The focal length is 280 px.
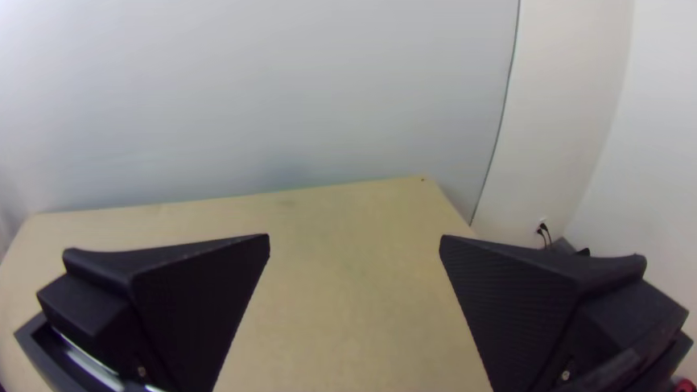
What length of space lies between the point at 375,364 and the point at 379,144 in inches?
18.18

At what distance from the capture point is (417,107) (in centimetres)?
58.7

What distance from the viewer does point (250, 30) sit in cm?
40.6

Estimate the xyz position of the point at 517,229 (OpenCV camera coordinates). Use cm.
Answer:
(73.4, 16.3, 104.6)

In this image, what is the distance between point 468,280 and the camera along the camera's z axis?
0.279ft

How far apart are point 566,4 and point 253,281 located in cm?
100.1

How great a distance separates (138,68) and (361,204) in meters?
0.523

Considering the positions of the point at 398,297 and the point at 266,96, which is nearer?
the point at 398,297

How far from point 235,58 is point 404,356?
0.540 m

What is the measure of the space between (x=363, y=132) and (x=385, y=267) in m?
0.308

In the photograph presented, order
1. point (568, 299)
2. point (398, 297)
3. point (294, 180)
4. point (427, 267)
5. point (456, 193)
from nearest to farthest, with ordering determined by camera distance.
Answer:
1. point (568, 299)
2. point (398, 297)
3. point (427, 267)
4. point (294, 180)
5. point (456, 193)

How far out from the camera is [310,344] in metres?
0.306

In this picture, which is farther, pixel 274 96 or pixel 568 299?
pixel 274 96

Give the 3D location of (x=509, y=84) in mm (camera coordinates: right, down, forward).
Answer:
(436, -292, 609)

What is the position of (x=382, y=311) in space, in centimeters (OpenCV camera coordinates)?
(4.4, 15.6, 34.5)

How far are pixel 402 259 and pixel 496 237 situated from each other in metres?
0.798

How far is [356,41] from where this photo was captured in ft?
1.539

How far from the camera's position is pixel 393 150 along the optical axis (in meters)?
0.637

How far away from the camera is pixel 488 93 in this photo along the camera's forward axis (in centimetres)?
61.3

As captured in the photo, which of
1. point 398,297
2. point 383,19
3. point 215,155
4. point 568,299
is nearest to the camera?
point 568,299

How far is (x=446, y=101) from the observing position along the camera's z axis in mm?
597

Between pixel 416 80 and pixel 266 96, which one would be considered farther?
pixel 416 80

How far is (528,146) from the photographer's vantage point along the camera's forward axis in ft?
2.525
